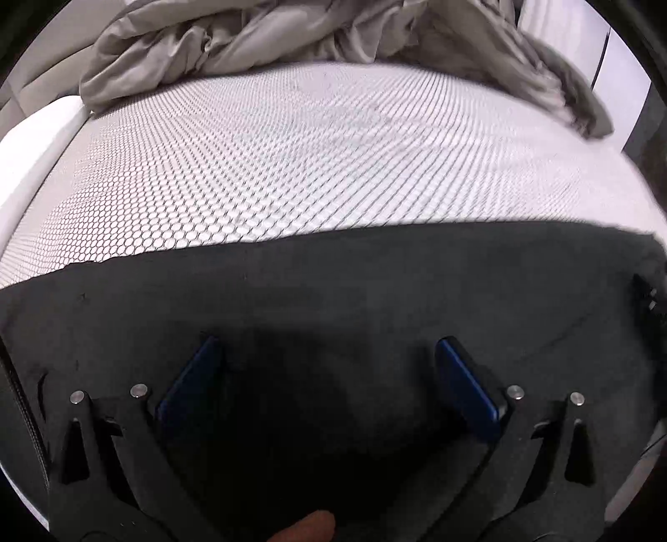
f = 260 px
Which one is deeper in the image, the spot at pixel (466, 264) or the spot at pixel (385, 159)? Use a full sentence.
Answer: Of the pair the spot at pixel (385, 159) and the spot at pixel (466, 264), the one farther out is the spot at pixel (385, 159).
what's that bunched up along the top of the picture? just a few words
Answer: a crumpled grey cloth
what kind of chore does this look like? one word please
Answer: laundry
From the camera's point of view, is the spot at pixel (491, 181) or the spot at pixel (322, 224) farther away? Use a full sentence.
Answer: Comparing the spot at pixel (491, 181) and the spot at pixel (322, 224), the more distant object is the spot at pixel (491, 181).
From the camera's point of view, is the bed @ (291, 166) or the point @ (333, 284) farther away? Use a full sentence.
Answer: Comparing how far the point @ (333, 284) and the bed @ (291, 166) are from the camera, the farther is the bed.
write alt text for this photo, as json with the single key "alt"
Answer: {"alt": "a two-jawed gripper over dark fabric spread on a pale, textured bed, with a crumpled grey cloth behind"}
